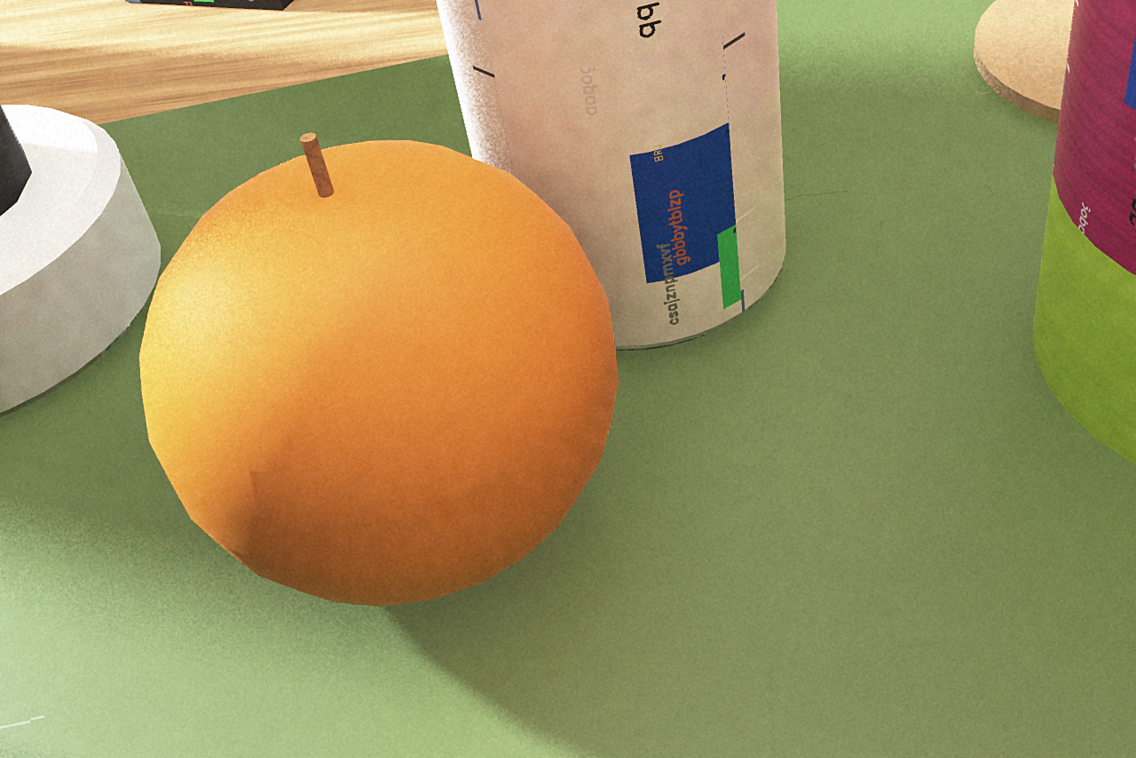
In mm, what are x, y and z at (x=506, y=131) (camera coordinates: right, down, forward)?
(-12, -47, 242)

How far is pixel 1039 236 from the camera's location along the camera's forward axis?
0.28 m

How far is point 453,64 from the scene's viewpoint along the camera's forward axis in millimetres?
248

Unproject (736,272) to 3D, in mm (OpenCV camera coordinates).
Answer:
(35, -22, 263)

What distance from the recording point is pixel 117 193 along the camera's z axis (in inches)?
11.75

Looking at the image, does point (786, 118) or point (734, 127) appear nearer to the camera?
point (734, 127)

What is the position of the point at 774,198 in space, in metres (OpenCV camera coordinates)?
(0.043, -0.038, 0.265)

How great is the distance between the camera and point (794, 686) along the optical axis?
20.8 centimetres

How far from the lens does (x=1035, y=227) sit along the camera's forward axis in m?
0.29

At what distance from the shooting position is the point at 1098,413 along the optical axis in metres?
0.23

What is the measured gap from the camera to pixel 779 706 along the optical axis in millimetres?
205

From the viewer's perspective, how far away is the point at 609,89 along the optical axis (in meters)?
0.23

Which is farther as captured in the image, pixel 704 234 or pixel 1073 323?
pixel 704 234

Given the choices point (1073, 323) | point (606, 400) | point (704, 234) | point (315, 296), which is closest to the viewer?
point (315, 296)

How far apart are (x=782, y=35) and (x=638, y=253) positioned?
0.478ft

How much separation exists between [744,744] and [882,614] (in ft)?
0.11

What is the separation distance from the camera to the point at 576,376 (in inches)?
7.89

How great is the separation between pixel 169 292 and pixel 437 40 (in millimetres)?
224

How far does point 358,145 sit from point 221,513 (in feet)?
0.21

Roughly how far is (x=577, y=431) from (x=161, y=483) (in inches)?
4.28

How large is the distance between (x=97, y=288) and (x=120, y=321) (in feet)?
0.04

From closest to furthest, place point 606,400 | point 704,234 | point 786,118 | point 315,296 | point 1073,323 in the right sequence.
point 315,296 → point 606,400 → point 1073,323 → point 704,234 → point 786,118
